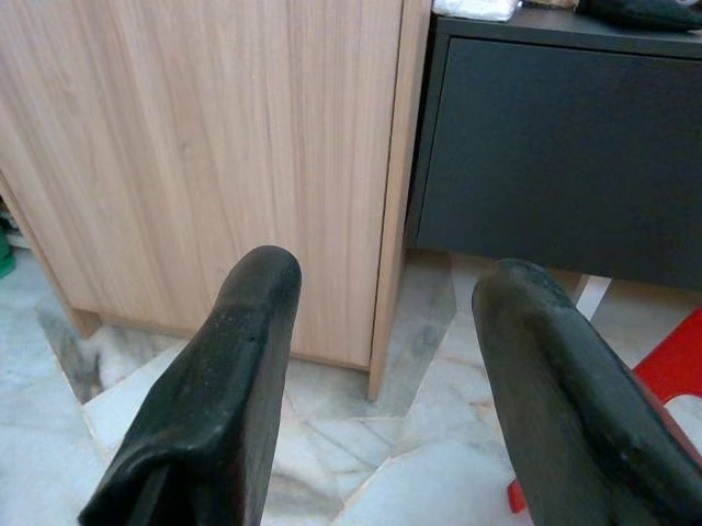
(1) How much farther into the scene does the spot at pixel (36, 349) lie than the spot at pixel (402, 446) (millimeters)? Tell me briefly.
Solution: Looks like 113 millimeters.
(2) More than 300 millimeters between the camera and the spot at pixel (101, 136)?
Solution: yes
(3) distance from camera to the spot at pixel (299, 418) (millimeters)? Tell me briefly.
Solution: Somewhere near 743 millimeters.
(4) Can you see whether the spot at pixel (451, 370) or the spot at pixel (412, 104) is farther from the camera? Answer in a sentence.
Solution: My answer is the spot at pixel (451, 370).
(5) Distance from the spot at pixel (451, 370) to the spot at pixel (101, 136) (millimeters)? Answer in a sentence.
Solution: It's about 675 millimeters.
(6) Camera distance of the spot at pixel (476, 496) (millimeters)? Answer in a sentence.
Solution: It's 655 millimeters away.
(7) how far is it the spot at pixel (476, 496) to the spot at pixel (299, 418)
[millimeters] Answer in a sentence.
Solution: It comes to 298 millimeters.
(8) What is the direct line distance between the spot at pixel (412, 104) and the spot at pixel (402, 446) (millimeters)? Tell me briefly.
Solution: Close to 520 millimeters.
